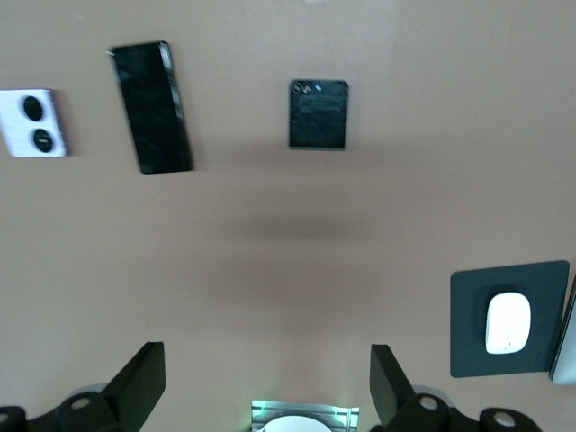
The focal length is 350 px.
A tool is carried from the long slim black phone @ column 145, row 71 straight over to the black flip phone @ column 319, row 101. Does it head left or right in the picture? right
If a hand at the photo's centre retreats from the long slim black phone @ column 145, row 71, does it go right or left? right
